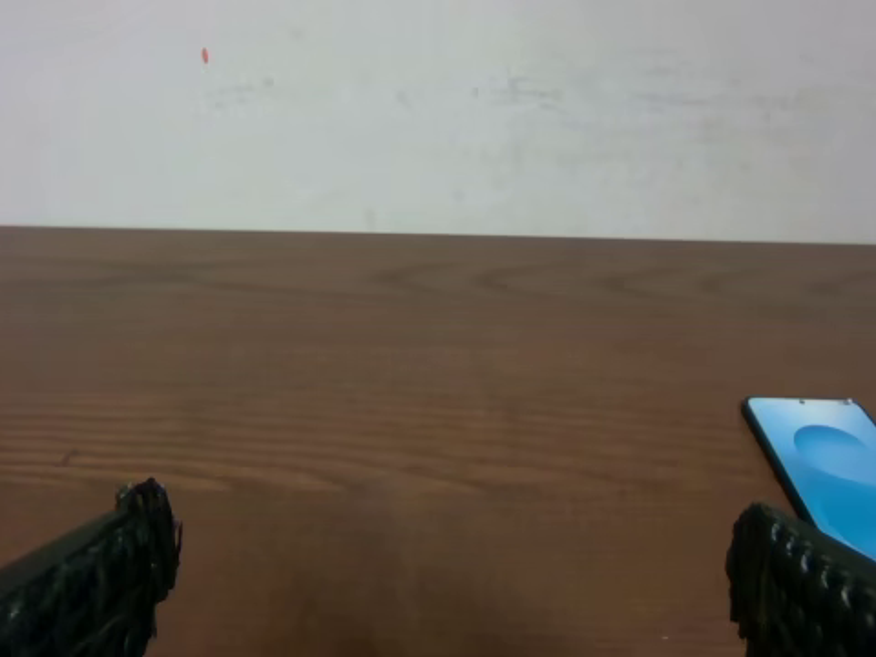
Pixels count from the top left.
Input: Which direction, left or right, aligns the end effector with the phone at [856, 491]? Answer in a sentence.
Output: To reach the phone at [856, 491], the hand has to go right.
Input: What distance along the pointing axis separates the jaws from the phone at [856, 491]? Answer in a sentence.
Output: For the fingertips to be even with the phone at [856, 491], the arm must advance 17.4 centimetres.
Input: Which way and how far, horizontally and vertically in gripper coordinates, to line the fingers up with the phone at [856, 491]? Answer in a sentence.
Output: The in-plane displacement from the gripper axis to the phone at [856, 491] amounts to 21.6 centimetres right and 14.4 centimetres down.
